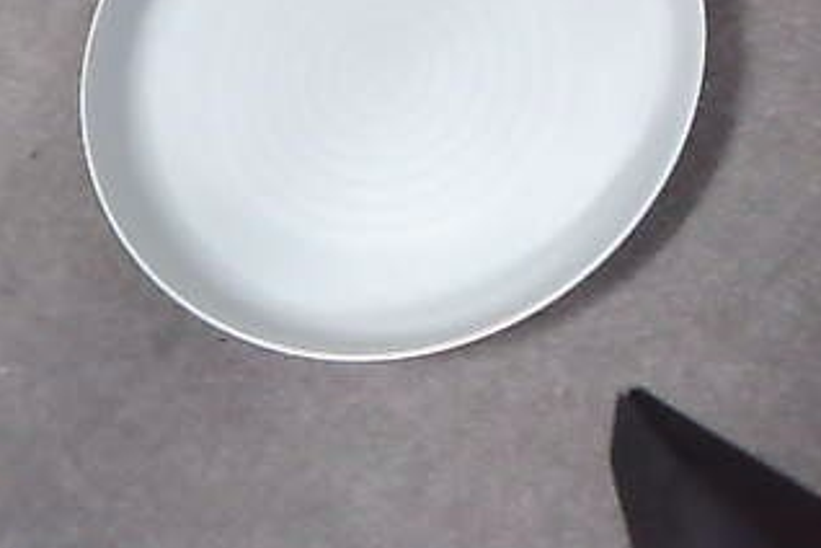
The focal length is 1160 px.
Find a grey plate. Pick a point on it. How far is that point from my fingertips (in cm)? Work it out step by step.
Where the fingertips would meet: at (272, 431), depth ≈ 12.3 cm
Grey plate: at (398, 65), depth ≈ 35.4 cm
Forward = object depth − fingertip depth = 35.4 − 12.3 = 23.1 cm
Right of the fingertips ≈ 4.0 cm
Down from the fingertips ≈ -5.6 cm
Distance = √(forward² + right² + down²) = √(23.1² + 4.0² + (-5.6)²) = 24.1 cm
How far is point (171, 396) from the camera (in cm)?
34.5
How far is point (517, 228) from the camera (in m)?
0.325
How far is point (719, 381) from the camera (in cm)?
29.9
